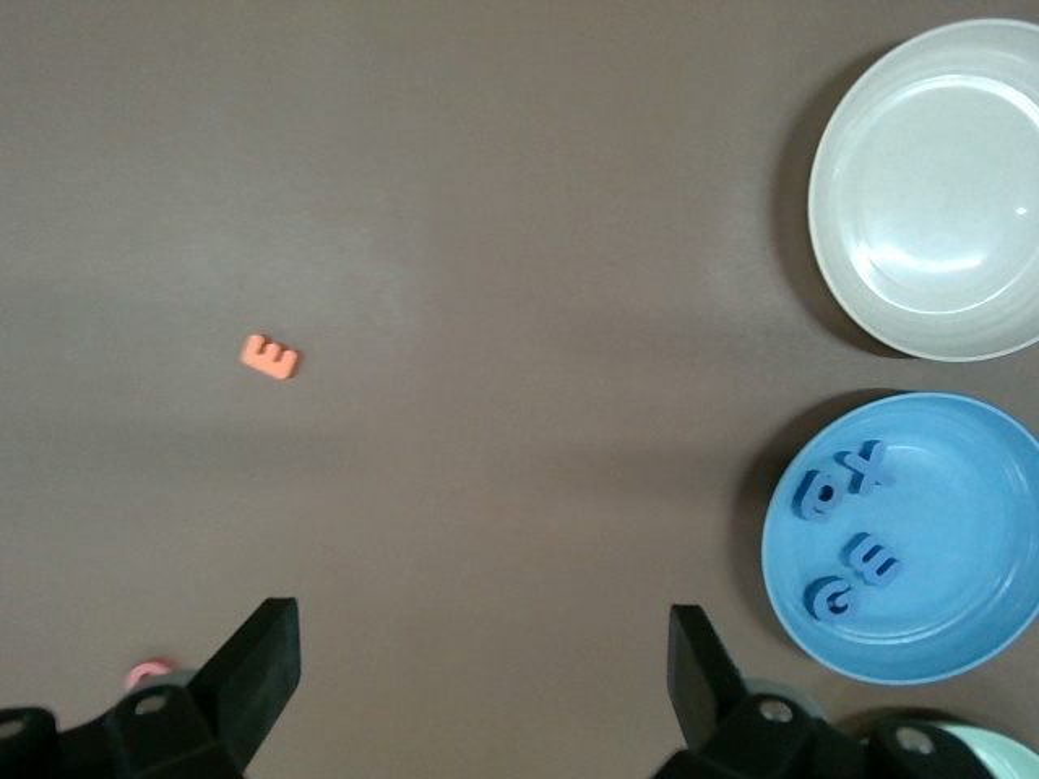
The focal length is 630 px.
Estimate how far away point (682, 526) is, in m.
0.430
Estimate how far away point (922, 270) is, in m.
0.403
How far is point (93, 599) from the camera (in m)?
0.434
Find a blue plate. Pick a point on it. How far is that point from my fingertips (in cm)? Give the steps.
Where the fingertips would meet: pixel (485, 634), depth ≈ 16.4 cm
Blue plate: pixel (900, 544), depth ≈ 42.5 cm
Ahead = object depth − fingertip depth = 42.5 − 16.4 = 26.1 cm
Right of the fingertips ≈ 26.6 cm
Down from the fingertips ≈ 3.9 cm
Distance = √(ahead² + right² + down²) = √(26.1² + 26.6² + 3.9²) = 37.5 cm
